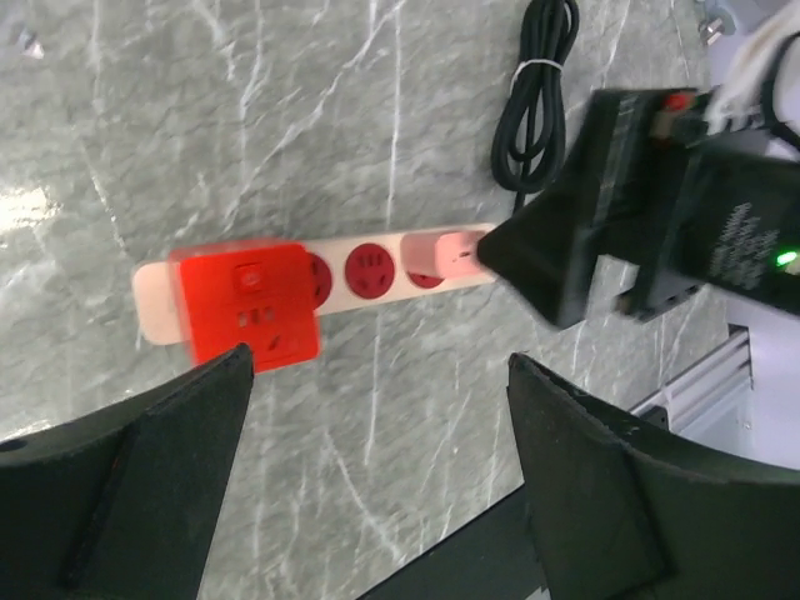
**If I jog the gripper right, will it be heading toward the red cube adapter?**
no

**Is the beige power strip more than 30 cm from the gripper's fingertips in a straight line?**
no

